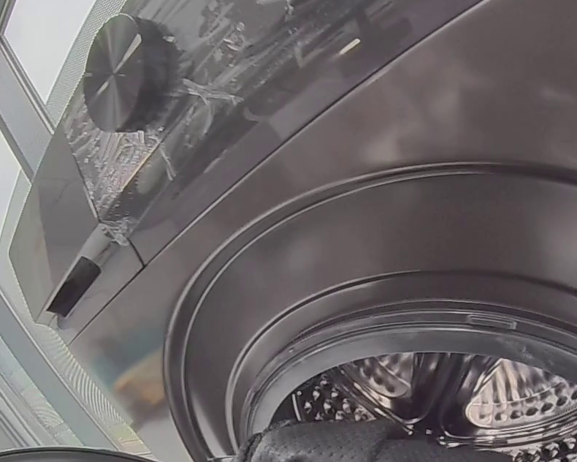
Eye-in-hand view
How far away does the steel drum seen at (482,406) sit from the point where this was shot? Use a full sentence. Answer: Measured from the camera, the steel drum seen at (482,406) is 483 millimeters away.
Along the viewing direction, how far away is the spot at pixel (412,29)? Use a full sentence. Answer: The z-distance from the camera to the spot at pixel (412,29) is 129 millimeters.
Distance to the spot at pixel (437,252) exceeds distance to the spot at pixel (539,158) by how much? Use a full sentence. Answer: Measured from the camera, the spot at pixel (437,252) sits behind the spot at pixel (539,158) by 35 millimeters.
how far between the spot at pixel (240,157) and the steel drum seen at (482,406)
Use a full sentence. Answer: The Euclidean distance from the spot at pixel (240,157) to the steel drum seen at (482,406) measures 520 millimeters.
